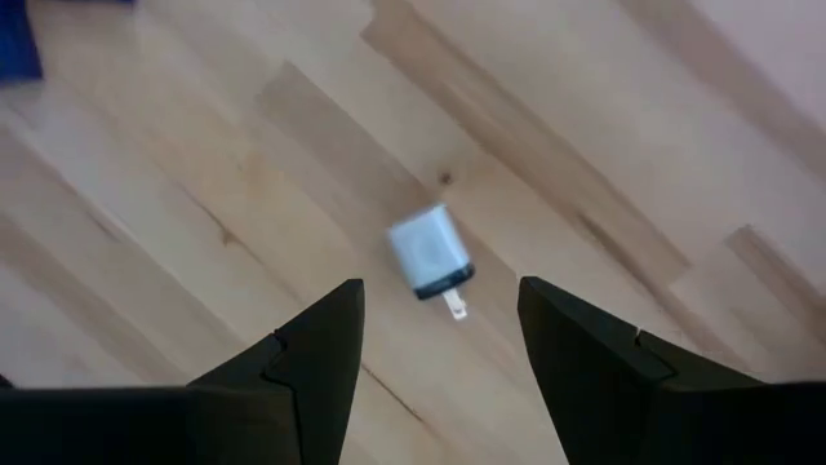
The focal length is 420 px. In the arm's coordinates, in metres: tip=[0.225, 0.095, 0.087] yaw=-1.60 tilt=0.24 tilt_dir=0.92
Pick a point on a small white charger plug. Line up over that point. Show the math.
Small white charger plug: at (433, 256)
Going straight down, the gripper lands at: (472, 225)
Offset right in the image: about -0.015 m
Offset up in the image: about -0.007 m
Image right, in the arm's axes = (cos(yaw), sin(yaw)) = (cos(-1.60), sin(-1.60)) = (-0.029, -1.000)
Image up, in the arm's axes = (-sin(yaw), cos(yaw)) = (1.000, -0.029)
Move = offset right * image right + offset up * image up = -0.015 * (-0.029, -1.000) + (-0.007) * (1.000, -0.029) = (-0.007, 0.015) m
Target = tip + move = (0.225, 0.095) + (-0.007, 0.015) = (0.218, 0.110) m
Distance to move = sqrt((-0.007)^2 + 0.015^2) = 0.017 m
Lined up to begin with (within 0.02 m)? 0.017 < 0.02, so yes
